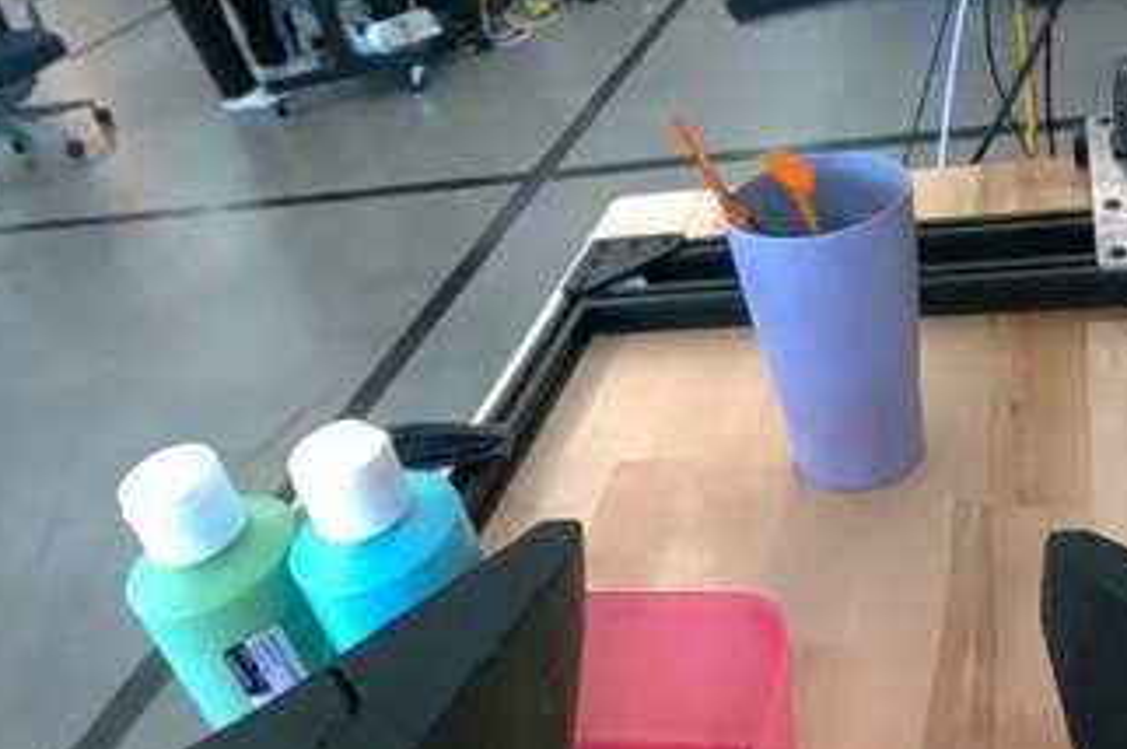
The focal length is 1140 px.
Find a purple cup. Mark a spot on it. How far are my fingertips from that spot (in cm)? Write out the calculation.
Where the fingertips would meet: at (818, 572), depth ≈ 11.0 cm
Purple cup: at (834, 309), depth ≈ 44.3 cm
Ahead = object depth − fingertip depth = 44.3 − 11.0 = 33.3 cm
Right of the fingertips ≈ 3.7 cm
Down from the fingertips ≈ -4.4 cm
Distance = √(ahead² + right² + down²) = √(33.3² + 3.7² + (-4.4)²) = 33.8 cm
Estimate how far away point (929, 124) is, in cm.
292.5
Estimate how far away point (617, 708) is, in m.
0.399
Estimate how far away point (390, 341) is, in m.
2.538
